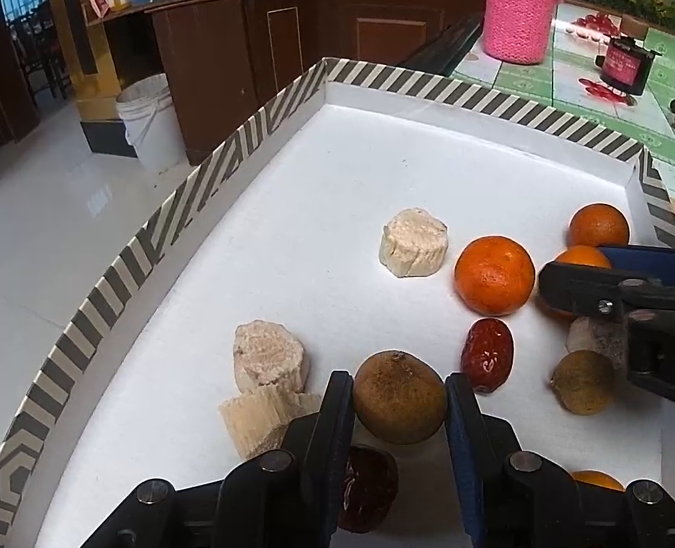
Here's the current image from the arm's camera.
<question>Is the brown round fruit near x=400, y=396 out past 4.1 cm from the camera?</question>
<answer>yes</answer>
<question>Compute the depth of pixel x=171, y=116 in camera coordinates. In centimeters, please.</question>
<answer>Looks like 153.1 cm.</answer>
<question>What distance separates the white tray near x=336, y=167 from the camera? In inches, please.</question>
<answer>It's 8.8 in away.</answer>
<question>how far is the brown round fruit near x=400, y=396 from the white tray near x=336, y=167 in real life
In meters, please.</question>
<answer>Looks like 0.154 m.</answer>
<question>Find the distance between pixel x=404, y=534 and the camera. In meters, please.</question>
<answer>0.108 m or so.</answer>
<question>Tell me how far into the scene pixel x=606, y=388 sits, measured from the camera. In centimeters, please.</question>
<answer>About 11.8 cm.</answer>
